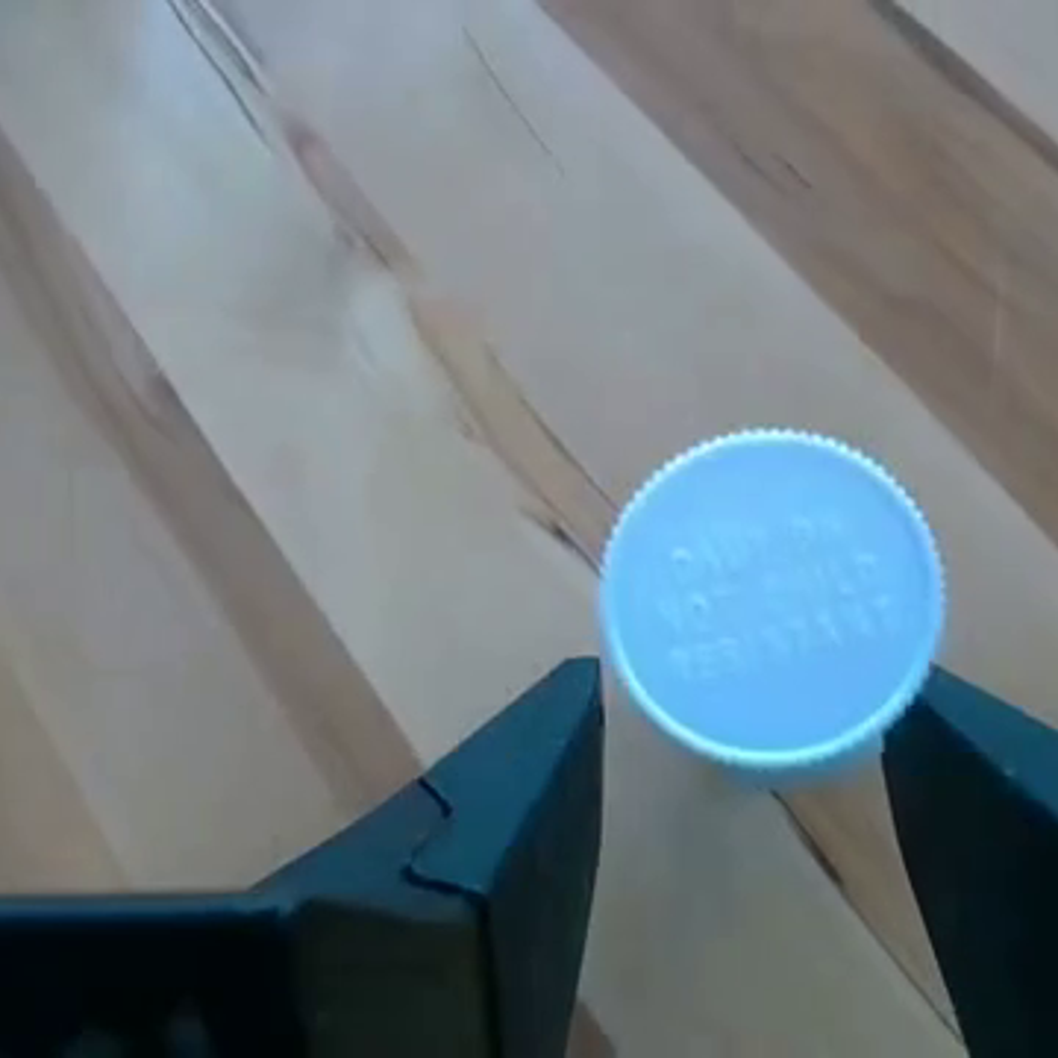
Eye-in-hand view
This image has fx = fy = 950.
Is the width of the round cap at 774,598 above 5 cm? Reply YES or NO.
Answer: NO.
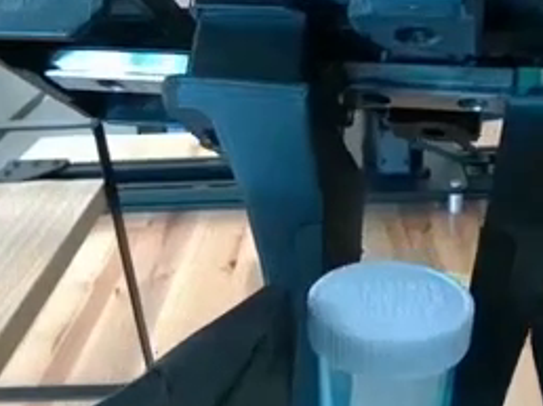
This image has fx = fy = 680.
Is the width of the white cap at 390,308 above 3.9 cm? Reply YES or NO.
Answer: NO.
